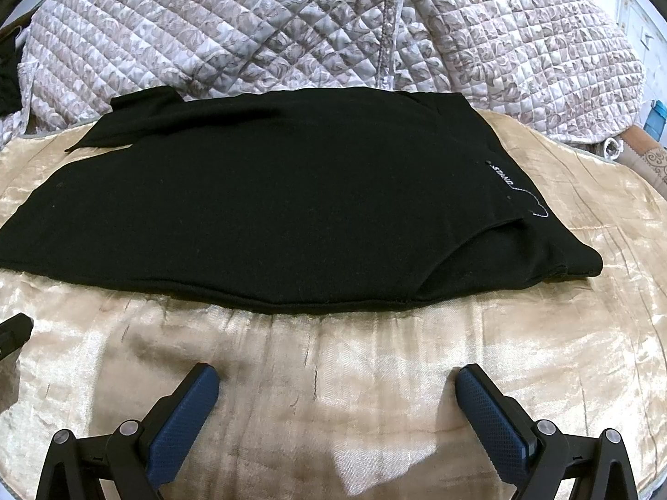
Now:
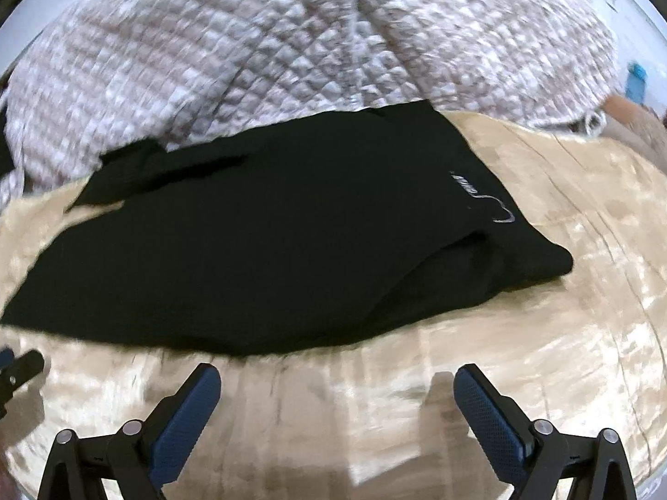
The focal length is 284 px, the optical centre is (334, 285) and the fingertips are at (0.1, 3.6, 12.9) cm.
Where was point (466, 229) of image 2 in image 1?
[509, 215]
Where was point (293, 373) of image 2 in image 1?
[332, 339]
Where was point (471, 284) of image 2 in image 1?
[516, 268]
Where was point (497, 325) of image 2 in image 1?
[540, 311]
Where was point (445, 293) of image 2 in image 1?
[493, 273]
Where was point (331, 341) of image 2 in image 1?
[377, 306]
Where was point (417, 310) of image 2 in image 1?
[468, 285]
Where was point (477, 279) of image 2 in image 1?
[521, 265]
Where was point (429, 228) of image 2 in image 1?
[475, 207]
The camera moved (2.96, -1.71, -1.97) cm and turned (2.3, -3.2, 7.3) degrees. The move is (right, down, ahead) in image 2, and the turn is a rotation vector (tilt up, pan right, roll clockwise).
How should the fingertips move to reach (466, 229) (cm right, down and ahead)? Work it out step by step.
Match in image 1: (509, 215)
Lens distortion: too large to triangulate
Estimated depth ~ 17.1 cm
Right of the camera ~ 8.7 cm
Down from the camera ~ -3.7 cm
From the fingertips = (right, down, depth) - fingertips = (8.7, -3.7, 17.1) - (0.1, 3.6, 12.9) = (8.6, -7.3, 4.2) cm
Would the fingertips close on that exact spot? no
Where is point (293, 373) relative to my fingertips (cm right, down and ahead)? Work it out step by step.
Match in image 1: (332, 339)
Lens distortion: small
With the camera's turn undone = (332, 339) rotated by (-2.3, 3.2, -7.3) degrees = (356, 350)
Disparity in x = 356 - 293 = 63 px
Pixels from centre = 356 - 334 = 22 px
Depth = (focal length * move right - pixels from centre * move ahead) / disparity = (284 * 2.96 - 22 * (-1.97)) / 63 = (840.64 - (-43.34)) / 63 = 883.98 / 63 = 14.0 cm
Right of the camera ~ -2.1 cm
Down from the camera ~ 4.5 cm
From the fingertips = (right, down, depth) - fingertips = (-2.1, 4.5, 14.0) - (0.1, 3.6, 12.9) = (-2.2, 0.9, 1.1) cm
Would the fingertips close on that exact spot? maybe
